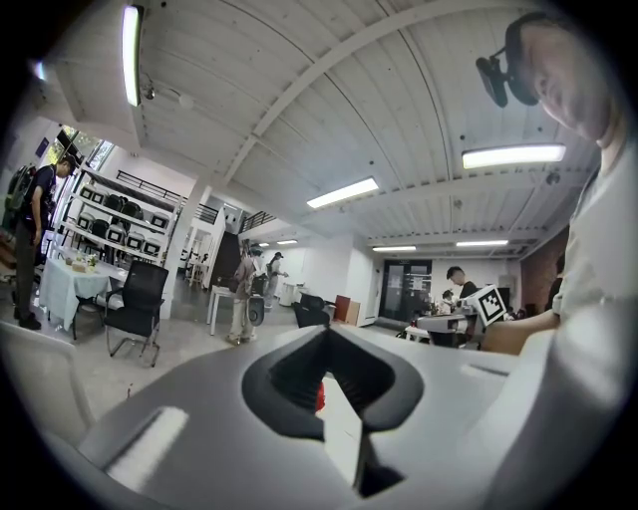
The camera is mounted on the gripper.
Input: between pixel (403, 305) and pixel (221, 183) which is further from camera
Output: Pixel (403, 305).
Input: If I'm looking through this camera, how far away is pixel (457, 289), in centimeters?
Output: 398cm.
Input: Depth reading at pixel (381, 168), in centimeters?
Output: 193cm.
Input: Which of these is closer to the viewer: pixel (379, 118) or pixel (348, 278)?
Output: Pixel (379, 118).
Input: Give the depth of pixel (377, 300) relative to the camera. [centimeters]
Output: 559cm.
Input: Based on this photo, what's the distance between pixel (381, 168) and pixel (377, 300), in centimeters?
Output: 499cm.
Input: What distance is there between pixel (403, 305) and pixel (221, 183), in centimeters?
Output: 668cm.
